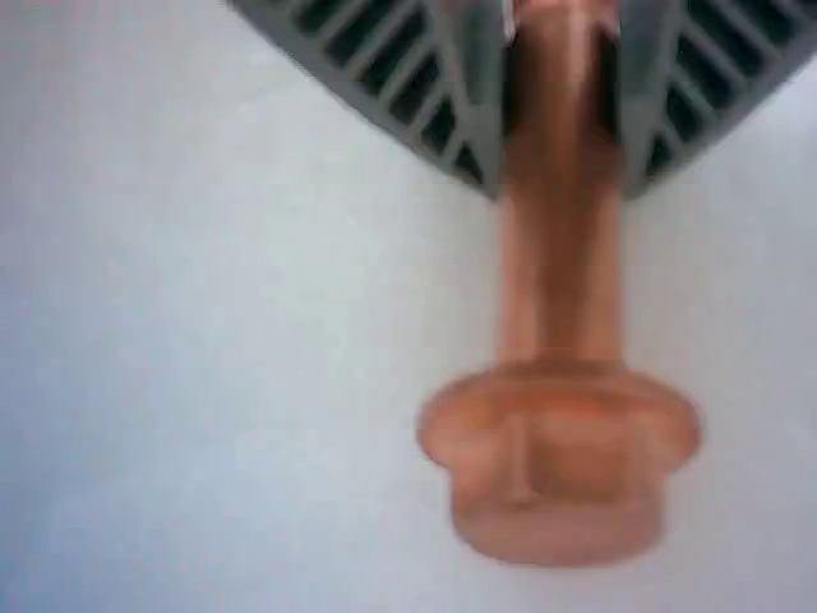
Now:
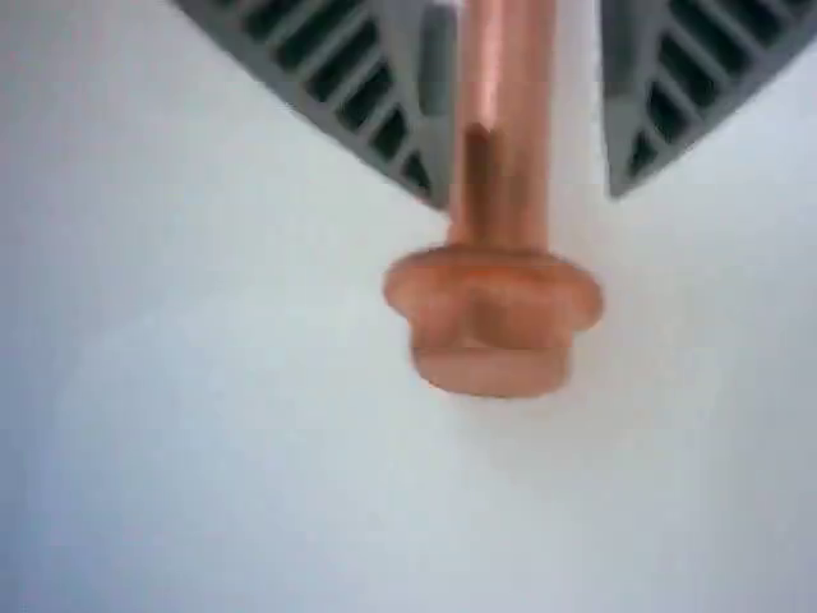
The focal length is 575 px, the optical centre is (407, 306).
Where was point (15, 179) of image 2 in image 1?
out of view
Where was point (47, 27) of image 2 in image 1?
out of view
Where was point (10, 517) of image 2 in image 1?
out of view
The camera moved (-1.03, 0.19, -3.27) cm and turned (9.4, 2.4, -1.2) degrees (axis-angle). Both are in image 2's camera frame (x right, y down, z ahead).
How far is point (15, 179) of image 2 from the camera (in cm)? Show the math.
Match in image 1: out of view, so can't triangulate
Depth: about 14.2 cm
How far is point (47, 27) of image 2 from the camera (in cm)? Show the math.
Match in image 1: out of view, so can't triangulate
Depth: about 13.7 cm
